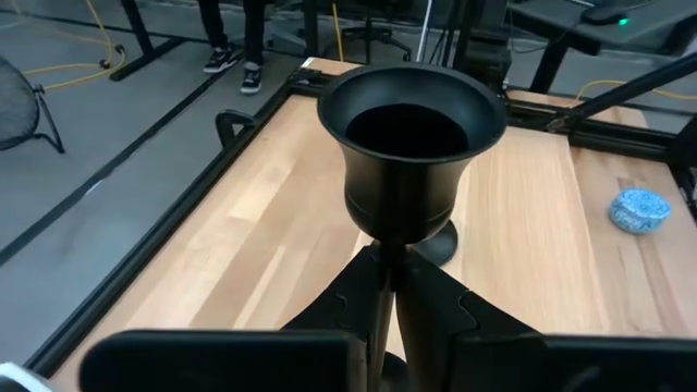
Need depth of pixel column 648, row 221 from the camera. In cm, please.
Approximately 48.0 cm.
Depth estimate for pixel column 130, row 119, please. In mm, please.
It's about 2228 mm away.
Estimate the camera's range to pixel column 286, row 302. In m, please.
About 0.424 m from the camera.
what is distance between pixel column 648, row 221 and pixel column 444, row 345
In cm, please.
That's roughly 57.4 cm.
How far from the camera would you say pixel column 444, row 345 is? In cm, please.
The depth is 6.1 cm.
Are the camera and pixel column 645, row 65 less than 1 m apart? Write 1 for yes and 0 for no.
0
